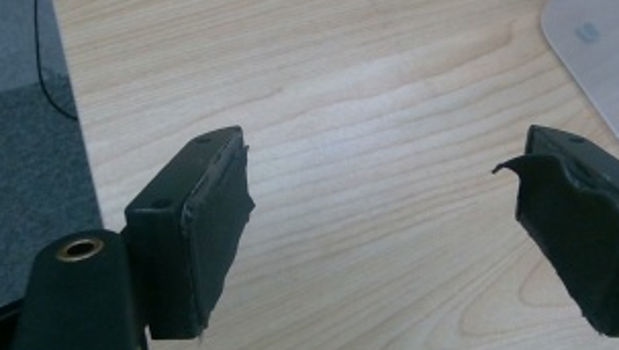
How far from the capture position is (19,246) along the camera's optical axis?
84.3 cm

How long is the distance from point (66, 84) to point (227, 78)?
35.32 inches

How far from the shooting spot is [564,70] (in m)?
0.22

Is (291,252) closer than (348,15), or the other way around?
(291,252)

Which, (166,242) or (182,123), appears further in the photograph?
(182,123)

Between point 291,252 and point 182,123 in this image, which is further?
point 182,123

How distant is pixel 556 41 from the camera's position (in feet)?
0.73

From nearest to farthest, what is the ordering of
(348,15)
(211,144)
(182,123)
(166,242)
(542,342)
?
(166,242) → (211,144) → (542,342) → (182,123) → (348,15)

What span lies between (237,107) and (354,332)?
0.365 feet

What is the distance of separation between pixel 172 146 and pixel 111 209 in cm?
3.6

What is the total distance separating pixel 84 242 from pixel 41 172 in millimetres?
946

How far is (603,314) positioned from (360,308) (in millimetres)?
107

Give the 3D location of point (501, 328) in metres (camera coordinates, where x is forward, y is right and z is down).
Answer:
(0.171, 0.077, 0.061)

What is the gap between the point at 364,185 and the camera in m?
0.20

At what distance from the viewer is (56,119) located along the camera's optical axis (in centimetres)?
93.7

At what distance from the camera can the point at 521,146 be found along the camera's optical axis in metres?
0.20

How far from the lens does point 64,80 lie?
0.97m

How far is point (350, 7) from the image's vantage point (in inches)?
9.21

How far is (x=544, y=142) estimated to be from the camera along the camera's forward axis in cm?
9.5

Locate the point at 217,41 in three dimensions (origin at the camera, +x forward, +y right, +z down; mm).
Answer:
(223, -45, -66)

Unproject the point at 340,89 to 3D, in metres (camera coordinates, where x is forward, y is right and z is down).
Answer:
(0.214, 0.015, -0.042)

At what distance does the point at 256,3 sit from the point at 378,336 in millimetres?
173

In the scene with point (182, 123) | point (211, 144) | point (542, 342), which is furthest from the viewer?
point (182, 123)
